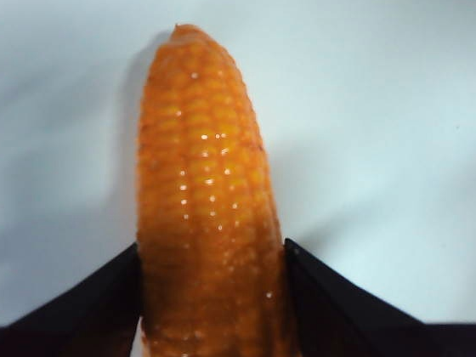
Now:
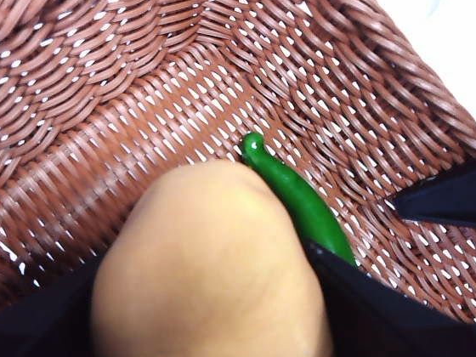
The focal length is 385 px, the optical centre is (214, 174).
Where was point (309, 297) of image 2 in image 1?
moved
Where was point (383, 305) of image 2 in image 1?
on the gripper
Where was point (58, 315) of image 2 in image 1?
on the gripper
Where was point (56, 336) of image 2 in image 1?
on the gripper
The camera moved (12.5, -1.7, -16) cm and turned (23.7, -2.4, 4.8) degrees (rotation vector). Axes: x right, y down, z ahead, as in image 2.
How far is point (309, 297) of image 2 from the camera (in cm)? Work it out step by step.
Same point in image 1: it moved, so can't triangulate
Estimated depth ≈ 9.3 cm
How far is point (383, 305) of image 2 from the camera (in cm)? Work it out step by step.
Same point in image 1: it moves with the camera, so can't triangulate
Estimated depth ≈ 8.7 cm
